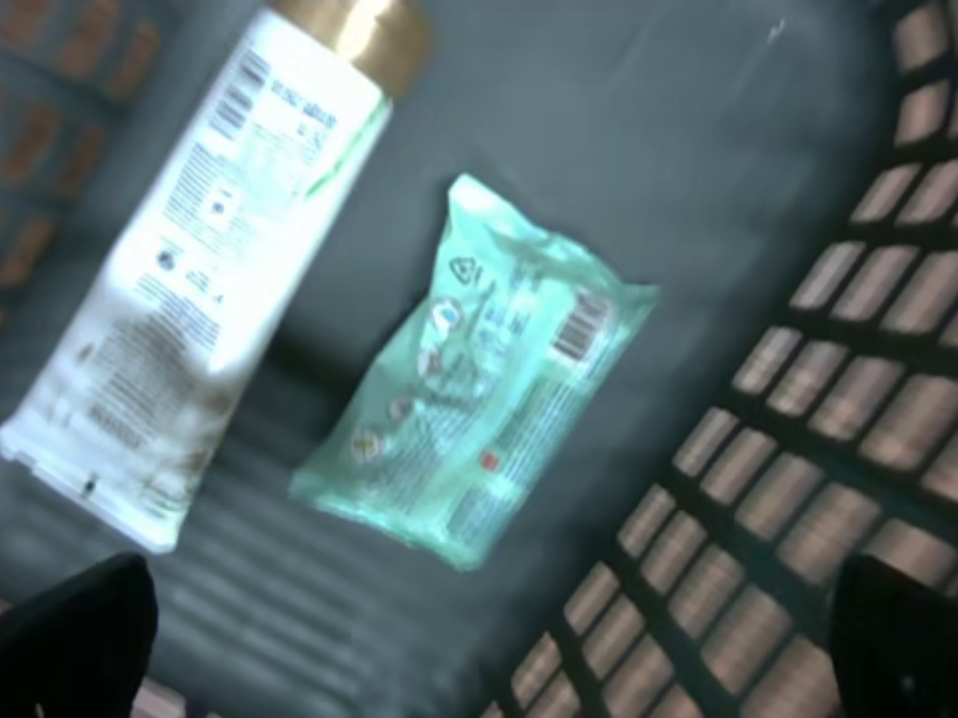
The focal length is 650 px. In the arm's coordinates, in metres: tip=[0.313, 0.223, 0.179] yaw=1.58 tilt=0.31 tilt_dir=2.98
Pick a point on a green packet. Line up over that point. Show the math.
Green packet: at (489, 369)
Spot straight below the gripper: (458, 394)
Offset right in the picture ~ 0.011 m
Offset up in the picture ~ 0.009 m
Picture right, in the arm's axes = (cos(yaw), sin(yaw)) = (cos(1.58), sin(1.58)) = (-0.009, 1.000)
Picture up, in the arm's axes = (-sin(yaw), cos(yaw)) = (-1.000, -0.009)
Move = offset right * picture right + offset up * picture up = 0.011 * (-0.009, 1.000) + 0.009 * (-1.000, -0.009) = (-0.009, 0.011) m
New position = tip + move = (0.313, 0.223) + (-0.009, 0.011) = (0.304, 0.234) m
Length of the move = sqrt((-0.009)**2 + 0.011**2) = 0.014 m
Lined up already (within 0.02 m)? 0.014 < 0.02, so yes
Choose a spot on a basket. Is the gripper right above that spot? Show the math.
Basket: at (893, 405)
Spot straight below the gripper: (458, 394)
Offset right in the picture ~ 0.115 m
Offset up in the picture ~ 0.011 m
Picture right, in the arm's axes = (cos(yaw), sin(yaw)) = (cos(1.58), sin(1.58)) = (-0.009, 1.000)
Picture up, in the arm's axes = (-sin(yaw), cos(yaw)) = (-1.000, -0.009)
Move = offset right * picture right + offset up * picture up = 0.115 * (-0.009, 1.000) + 0.011 * (-1.000, -0.009) = (-0.012, 0.115) m
New position = tip + move = (0.313, 0.223) + (-0.012, 0.115) = (0.301, 0.338) m
Length of the move = sqrt((-0.012)**2 + 0.115**2) = 0.116 m
Lined up (within 0.02 m)? 0.116 >= 0.02, so no
